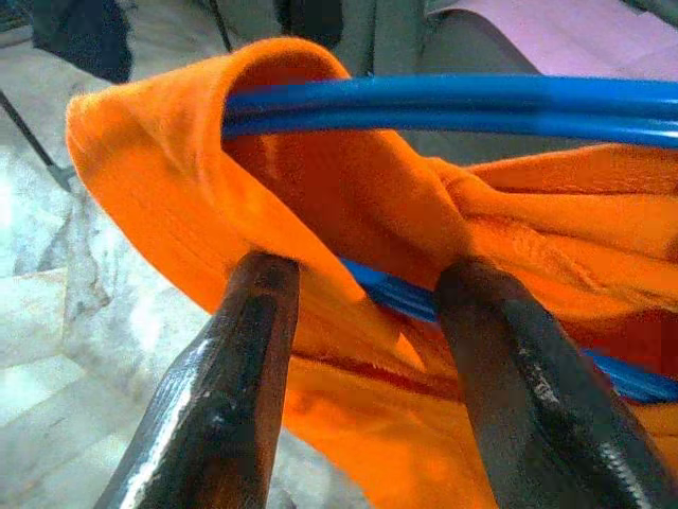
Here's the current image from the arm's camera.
Input: How far apart, point to point, are point (x=503, y=165) and point (x=395, y=216) (cm)?
Output: 2.3
Input: Can you tell me whether point (x=101, y=156) or point (x=58, y=413) is closer to the camera?
Output: point (x=101, y=156)
Input: Estimate the real-world distance between point (x=361, y=160) and point (x=263, y=493). (Unit: cm)
Output: 5.9
Input: Which object lies further away from the lens, point (x=338, y=268) or point (x=263, y=493)?
Output: point (x=338, y=268)
Input: What's the camera's distance to point (x=361, y=160) (cm)?
Output: 8.3
Input: Could you estimate how far point (x=503, y=165) is from the camera (cm)?
Output: 8.3
Input: distance from camera to point (x=395, y=216) (cm)?
Output: 8.8
